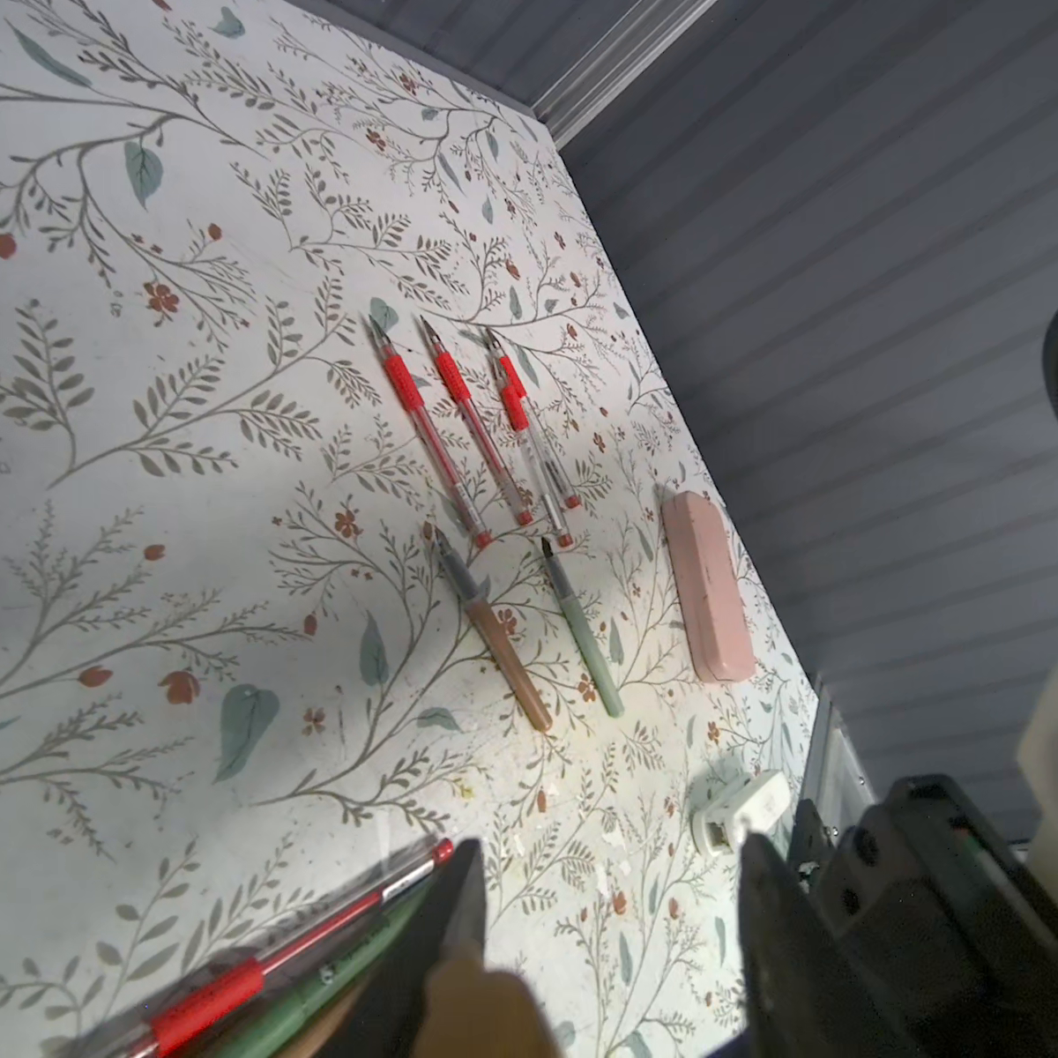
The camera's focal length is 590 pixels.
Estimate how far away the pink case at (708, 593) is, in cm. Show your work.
Real size ~ 16.7 cm
Endpoints: (685, 491), (729, 682)
Apparent size = sqrt((729 - 685)**2 + (682 - 491)**2) = 196 px
Depth = focal length * real size / apparent size = 590 * 16.7 / 196 = 50.3 cm
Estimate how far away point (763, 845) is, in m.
0.091
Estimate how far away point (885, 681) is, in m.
0.751
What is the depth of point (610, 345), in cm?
60.0
